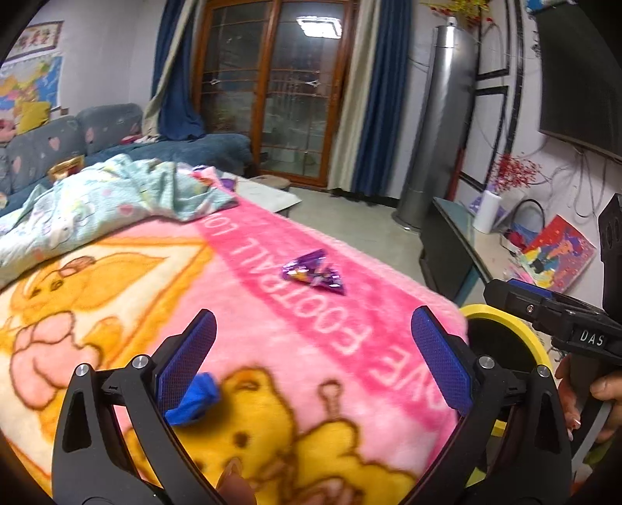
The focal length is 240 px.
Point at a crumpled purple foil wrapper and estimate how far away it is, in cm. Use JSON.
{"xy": [315, 272], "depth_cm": 30.2}
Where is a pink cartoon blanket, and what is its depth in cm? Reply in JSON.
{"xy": [272, 350], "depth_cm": 21.8}
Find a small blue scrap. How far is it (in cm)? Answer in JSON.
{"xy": [193, 400], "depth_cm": 13.4}
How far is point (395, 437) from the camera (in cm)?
14.6
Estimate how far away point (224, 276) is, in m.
0.299
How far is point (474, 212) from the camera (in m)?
1.103
